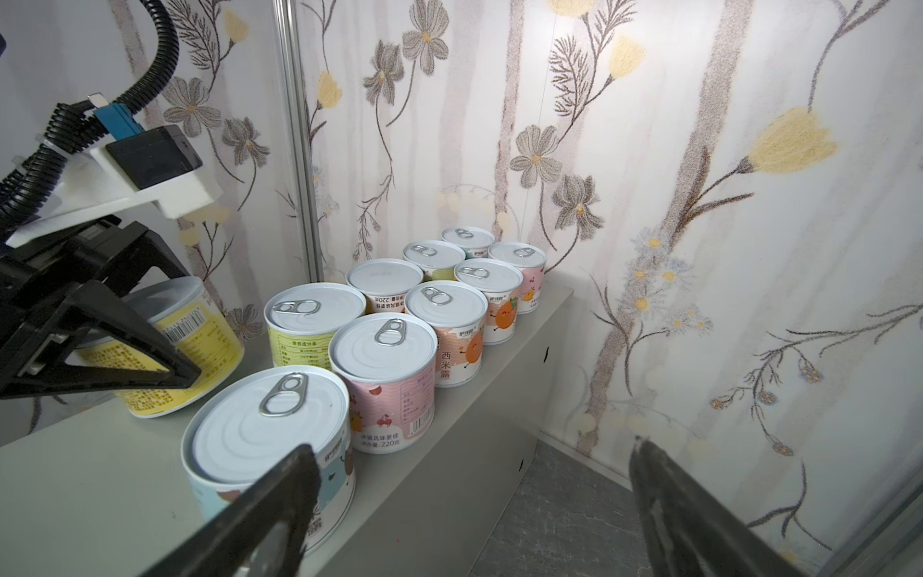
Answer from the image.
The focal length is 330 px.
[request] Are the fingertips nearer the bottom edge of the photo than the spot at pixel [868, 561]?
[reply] No.
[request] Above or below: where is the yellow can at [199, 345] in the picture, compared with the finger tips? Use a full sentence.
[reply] In the picture, the yellow can at [199, 345] is above the finger tips.
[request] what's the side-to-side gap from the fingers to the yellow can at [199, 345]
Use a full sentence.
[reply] The left/right gap between the gripper fingers and the yellow can at [199, 345] measures 18.9 cm left.
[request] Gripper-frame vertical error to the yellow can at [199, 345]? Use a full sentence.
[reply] In the gripper's own frame, the vertical correction needed to align with the yellow can at [199, 345] is 5.4 cm down.
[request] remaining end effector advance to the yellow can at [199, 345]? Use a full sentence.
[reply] For the fingertips to be even with the yellow can at [199, 345], the arm must advance 12.2 cm.
